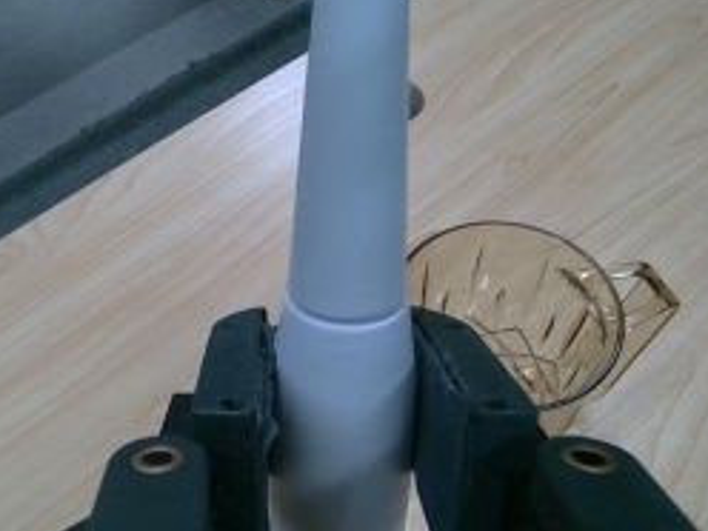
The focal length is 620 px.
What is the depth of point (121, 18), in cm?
159.4
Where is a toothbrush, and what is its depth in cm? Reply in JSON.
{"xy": [341, 355], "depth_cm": 8.7}
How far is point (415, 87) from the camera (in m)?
0.427
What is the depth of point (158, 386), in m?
0.325
